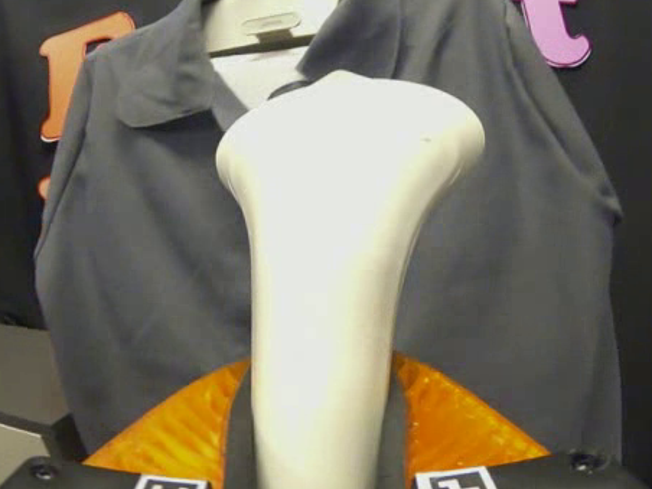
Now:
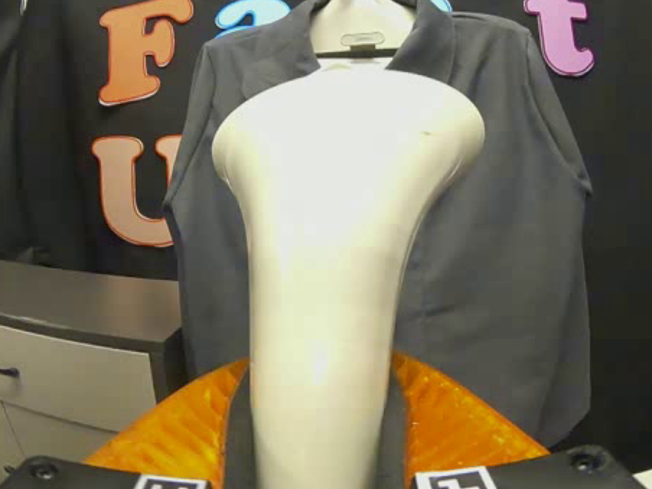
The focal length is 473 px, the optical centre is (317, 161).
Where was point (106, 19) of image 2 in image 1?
[45, 47]
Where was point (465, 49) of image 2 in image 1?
[416, 24]
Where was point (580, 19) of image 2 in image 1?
[569, 2]
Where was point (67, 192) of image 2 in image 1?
[21, 236]
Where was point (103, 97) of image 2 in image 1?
[44, 132]
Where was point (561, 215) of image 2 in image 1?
[581, 252]
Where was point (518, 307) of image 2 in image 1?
[523, 390]
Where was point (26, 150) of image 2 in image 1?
out of view
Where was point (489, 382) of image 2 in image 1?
hidden
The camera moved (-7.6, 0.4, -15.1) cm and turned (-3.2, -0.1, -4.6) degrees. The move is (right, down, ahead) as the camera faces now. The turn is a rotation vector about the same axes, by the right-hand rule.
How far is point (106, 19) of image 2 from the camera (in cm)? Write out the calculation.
Same point in image 1: (45, 47)
Lens distortion: too large to triangulate
Depth ≈ 119.6 cm
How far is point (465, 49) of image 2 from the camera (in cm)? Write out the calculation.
Same point in image 1: (416, 24)
Lens distortion: too large to triangulate
Depth ≈ 48.7 cm
